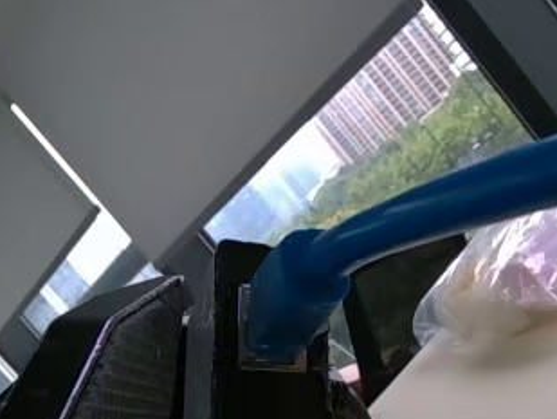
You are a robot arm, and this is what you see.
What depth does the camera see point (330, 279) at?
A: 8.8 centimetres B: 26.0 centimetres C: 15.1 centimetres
A
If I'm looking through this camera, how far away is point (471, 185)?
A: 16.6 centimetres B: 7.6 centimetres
B
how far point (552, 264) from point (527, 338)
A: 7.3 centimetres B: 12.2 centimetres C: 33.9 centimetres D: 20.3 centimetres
A
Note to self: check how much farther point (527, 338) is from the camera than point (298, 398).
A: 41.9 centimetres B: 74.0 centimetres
A
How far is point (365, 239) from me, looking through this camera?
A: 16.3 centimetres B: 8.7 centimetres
B
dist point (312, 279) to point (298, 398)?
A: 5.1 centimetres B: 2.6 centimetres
A
